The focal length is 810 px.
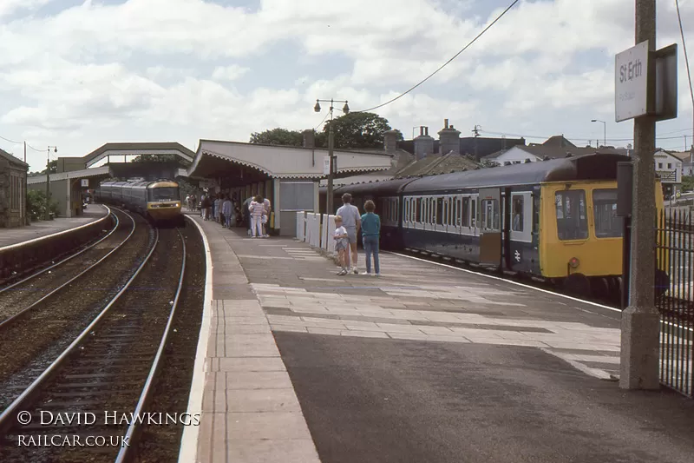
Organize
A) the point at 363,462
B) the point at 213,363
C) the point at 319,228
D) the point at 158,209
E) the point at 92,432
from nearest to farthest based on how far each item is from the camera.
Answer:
the point at 363,462
the point at 92,432
the point at 213,363
the point at 319,228
the point at 158,209

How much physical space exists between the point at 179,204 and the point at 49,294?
99.0ft

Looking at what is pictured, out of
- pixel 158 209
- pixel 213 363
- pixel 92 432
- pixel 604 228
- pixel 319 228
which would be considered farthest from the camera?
pixel 158 209

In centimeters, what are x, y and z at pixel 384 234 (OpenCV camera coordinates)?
(144, 13, 3083)

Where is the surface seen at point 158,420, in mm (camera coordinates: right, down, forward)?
(-1640, 1644, 7016)

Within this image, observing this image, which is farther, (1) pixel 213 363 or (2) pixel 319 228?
(2) pixel 319 228

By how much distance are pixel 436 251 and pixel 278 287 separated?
9486mm

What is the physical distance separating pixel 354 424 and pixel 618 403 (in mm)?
2349

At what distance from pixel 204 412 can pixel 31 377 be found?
382 centimetres

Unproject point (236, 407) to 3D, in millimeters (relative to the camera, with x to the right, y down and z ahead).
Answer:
(-862, 1373, 6293)

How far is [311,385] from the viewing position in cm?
719

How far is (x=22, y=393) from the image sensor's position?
25.5 ft

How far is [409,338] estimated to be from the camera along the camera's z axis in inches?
392

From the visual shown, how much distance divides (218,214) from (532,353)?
4070cm

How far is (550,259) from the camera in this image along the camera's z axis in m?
15.7

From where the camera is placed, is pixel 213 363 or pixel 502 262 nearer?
pixel 213 363

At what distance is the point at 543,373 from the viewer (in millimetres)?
7984

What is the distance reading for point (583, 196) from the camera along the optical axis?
15734mm

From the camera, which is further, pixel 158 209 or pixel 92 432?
pixel 158 209

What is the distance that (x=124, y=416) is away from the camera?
23.5ft

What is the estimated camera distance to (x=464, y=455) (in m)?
5.23

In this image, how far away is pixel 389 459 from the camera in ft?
16.9

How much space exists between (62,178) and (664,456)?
5670 centimetres
